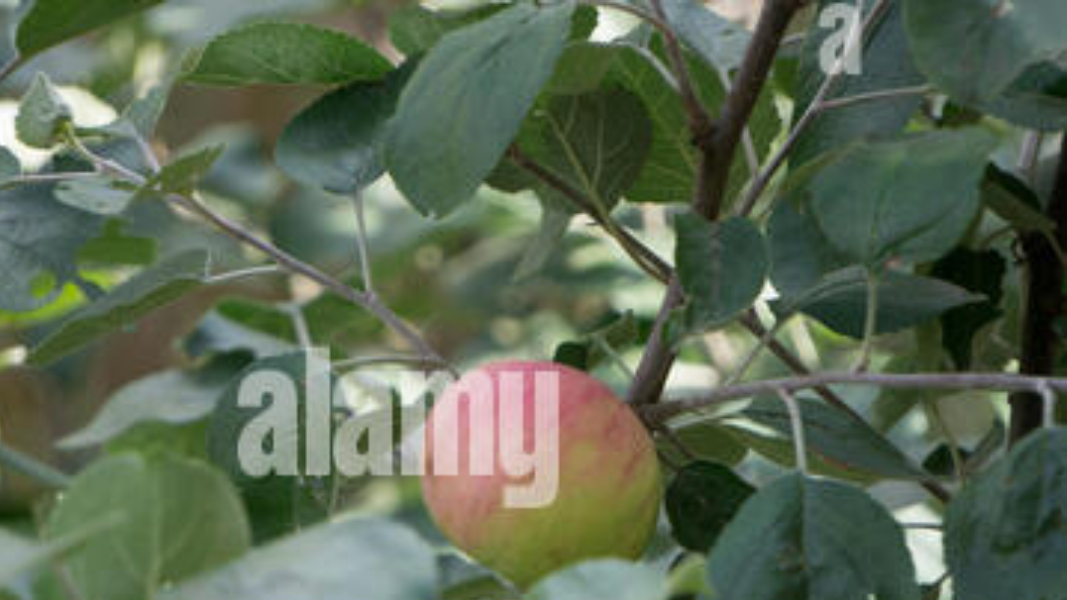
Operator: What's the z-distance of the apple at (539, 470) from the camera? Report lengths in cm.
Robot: 71.3 cm.
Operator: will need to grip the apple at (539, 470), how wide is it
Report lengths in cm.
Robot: 7.0 cm.
